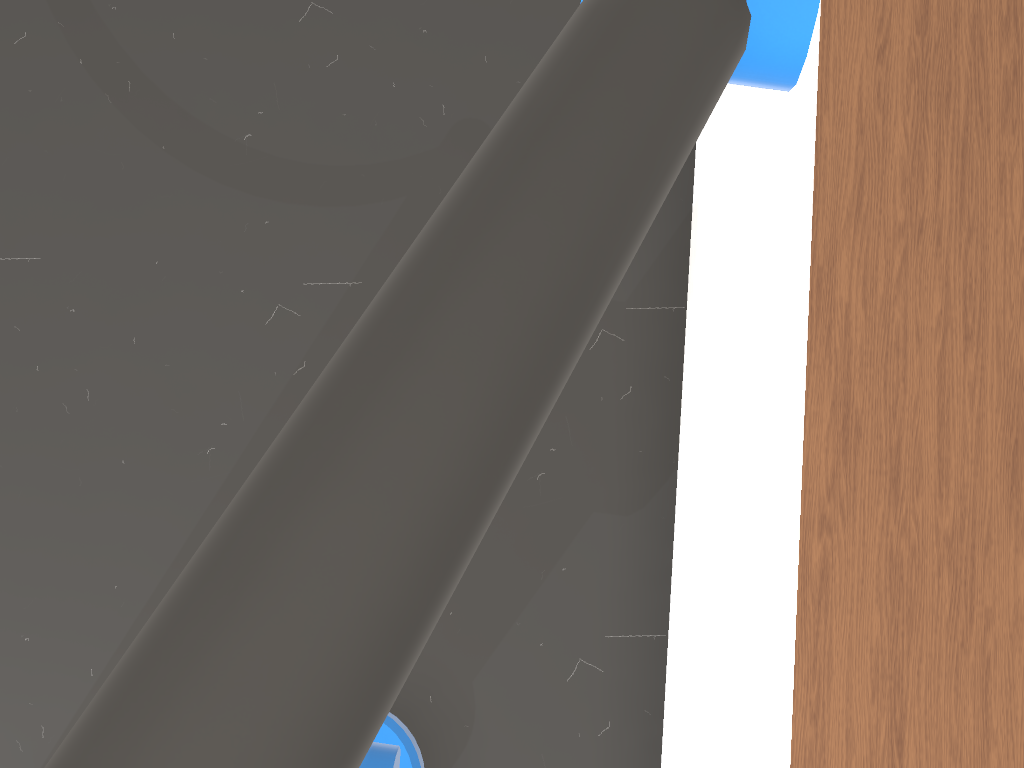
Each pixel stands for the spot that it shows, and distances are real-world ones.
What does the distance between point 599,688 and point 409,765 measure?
0.111 meters

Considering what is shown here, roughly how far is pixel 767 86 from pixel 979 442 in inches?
48.53

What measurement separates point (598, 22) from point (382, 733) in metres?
0.457

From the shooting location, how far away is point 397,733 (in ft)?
2.410

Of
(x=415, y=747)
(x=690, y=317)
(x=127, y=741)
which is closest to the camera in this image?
(x=127, y=741)

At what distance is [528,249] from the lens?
12.52 inches

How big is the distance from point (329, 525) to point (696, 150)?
59.9 centimetres

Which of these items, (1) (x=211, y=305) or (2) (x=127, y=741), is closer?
(2) (x=127, y=741)

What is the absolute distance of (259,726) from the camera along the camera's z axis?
24.0 centimetres

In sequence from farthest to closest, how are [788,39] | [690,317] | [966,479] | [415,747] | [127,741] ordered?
[966,479]
[690,317]
[415,747]
[788,39]
[127,741]

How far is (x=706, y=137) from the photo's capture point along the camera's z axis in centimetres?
77.9

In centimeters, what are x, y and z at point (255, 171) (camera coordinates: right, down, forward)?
(-14.7, -12.2, 82.5)

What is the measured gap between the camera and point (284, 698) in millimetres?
244

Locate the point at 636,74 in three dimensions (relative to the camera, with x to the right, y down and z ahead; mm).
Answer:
(31, -78, 363)

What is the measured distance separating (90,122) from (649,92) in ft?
1.801

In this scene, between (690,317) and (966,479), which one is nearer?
(690,317)

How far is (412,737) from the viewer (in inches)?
29.70

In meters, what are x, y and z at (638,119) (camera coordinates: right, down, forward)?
(0.031, -0.065, 0.356)

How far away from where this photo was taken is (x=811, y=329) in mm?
1605

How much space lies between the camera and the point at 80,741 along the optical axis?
0.239 m

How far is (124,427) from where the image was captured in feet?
2.616

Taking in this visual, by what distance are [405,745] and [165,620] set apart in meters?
0.499
